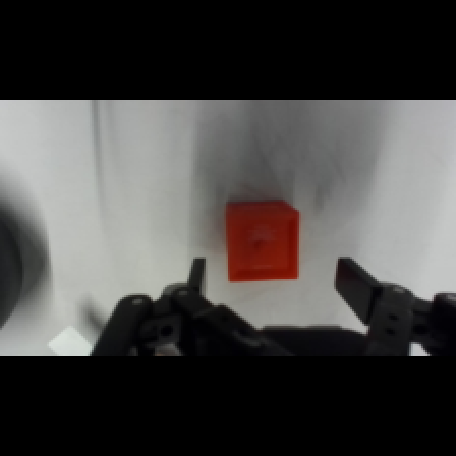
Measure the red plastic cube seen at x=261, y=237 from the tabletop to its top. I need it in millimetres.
approx. 52 millimeters

